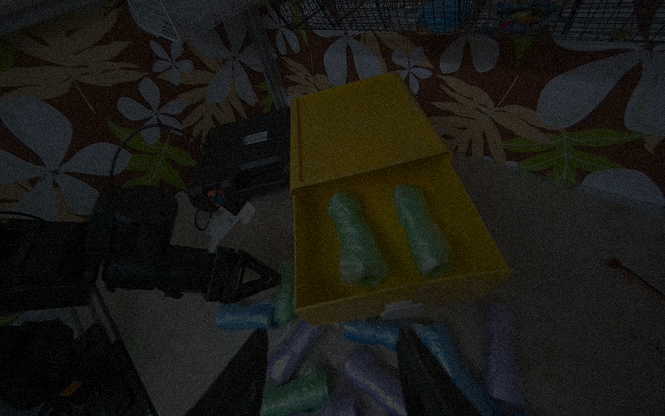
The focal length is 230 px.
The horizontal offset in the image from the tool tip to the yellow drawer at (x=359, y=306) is 24 mm right.
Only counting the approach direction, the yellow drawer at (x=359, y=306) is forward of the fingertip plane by 90 mm.
